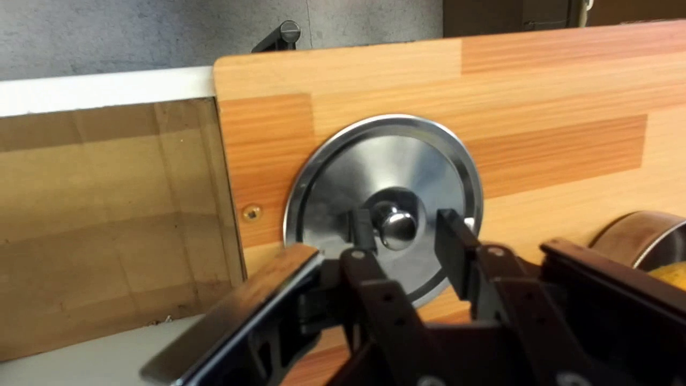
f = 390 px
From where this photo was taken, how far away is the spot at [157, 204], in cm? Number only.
24.3
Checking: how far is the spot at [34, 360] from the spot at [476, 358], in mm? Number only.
283
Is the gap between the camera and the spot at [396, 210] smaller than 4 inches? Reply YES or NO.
NO
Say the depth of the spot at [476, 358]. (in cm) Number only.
7.7
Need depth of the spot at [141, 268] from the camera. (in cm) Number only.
25.3
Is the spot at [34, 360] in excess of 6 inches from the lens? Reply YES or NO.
YES
